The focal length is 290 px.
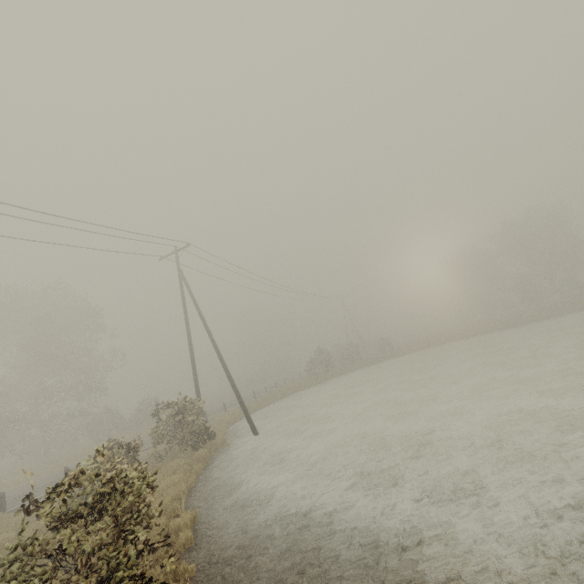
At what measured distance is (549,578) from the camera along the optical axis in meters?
3.61

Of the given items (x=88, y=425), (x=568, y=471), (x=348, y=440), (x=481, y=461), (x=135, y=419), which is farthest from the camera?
(x=135, y=419)

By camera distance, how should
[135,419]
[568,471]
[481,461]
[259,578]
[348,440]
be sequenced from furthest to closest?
[135,419]
[348,440]
[481,461]
[568,471]
[259,578]

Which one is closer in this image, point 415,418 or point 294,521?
point 294,521

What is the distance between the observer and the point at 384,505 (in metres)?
6.07

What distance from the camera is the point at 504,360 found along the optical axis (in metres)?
17.9

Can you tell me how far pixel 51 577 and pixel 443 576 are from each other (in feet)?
17.1

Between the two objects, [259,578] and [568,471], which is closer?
[259,578]

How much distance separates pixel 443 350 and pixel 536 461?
27.3 metres

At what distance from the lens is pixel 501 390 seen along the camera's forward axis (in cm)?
1234

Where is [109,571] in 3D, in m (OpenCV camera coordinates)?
(-2.69, 4.13, 4.31)

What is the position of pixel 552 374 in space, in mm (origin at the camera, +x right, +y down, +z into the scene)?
(11208, 3553, 12562)

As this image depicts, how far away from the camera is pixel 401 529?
5195 millimetres

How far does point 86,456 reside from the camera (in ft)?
80.8

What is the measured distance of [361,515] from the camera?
19.5 feet

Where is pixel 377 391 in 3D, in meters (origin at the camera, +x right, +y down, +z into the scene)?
(5.61, 6.57, 19.20)

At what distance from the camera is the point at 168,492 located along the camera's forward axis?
920 cm

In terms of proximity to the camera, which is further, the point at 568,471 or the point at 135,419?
the point at 135,419

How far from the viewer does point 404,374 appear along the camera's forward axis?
2308 centimetres

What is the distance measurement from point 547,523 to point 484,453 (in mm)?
2989
